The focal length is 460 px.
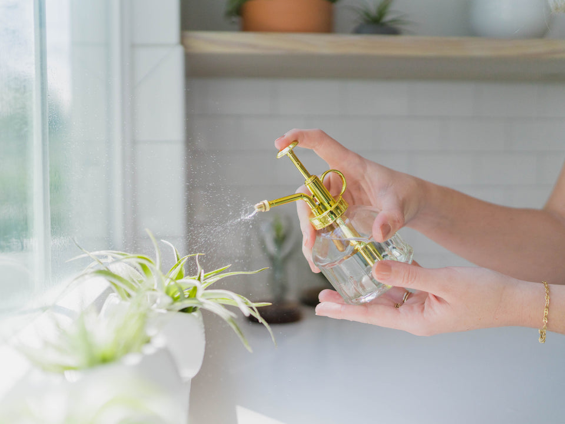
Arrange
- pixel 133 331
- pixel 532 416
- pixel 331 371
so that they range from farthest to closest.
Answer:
pixel 331 371 > pixel 532 416 > pixel 133 331

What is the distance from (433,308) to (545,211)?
13.4 inches

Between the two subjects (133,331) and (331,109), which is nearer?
(133,331)

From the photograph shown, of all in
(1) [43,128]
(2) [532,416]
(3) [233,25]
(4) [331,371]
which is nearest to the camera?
(1) [43,128]

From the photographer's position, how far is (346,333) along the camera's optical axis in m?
0.73

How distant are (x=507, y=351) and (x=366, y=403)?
31 cm

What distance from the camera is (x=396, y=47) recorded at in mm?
693

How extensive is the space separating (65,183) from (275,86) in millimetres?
451

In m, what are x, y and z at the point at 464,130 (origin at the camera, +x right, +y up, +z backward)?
(0.36, 0.16, -0.90)

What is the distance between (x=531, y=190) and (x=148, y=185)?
0.76 meters

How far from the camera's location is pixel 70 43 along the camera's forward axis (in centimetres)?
48

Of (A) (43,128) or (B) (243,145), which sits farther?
(B) (243,145)

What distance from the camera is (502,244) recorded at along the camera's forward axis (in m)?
0.65

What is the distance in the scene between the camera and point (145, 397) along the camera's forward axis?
207 mm

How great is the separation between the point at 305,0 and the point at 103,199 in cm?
42

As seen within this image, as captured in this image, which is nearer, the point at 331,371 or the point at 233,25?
the point at 331,371

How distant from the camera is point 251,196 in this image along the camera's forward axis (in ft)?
2.62

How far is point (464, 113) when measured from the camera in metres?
0.90

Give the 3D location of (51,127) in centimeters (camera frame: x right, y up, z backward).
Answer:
(-22, 8, -43)

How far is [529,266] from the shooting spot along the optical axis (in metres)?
0.65

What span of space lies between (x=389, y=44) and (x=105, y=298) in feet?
1.75

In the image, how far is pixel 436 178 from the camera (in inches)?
35.3

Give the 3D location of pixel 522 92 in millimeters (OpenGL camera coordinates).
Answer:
(480, 239, -916)
